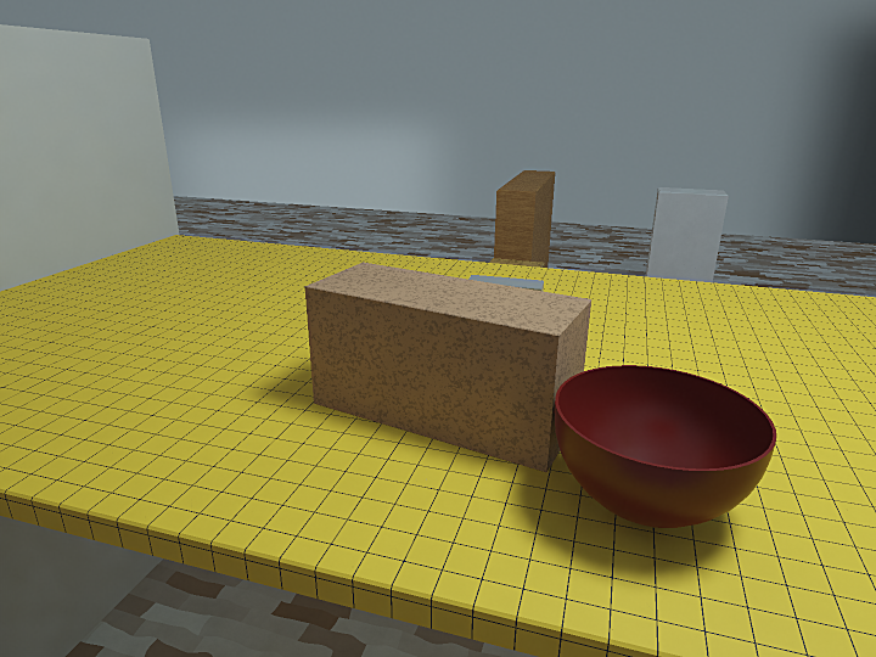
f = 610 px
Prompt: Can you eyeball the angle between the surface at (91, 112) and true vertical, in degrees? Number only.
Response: 0

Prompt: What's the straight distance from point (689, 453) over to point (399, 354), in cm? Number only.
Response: 26.8

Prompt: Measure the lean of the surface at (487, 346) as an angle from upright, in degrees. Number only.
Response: 0

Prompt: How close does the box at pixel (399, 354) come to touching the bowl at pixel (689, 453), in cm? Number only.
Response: 0.4

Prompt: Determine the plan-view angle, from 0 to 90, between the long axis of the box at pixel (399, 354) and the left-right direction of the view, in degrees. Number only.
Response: 28

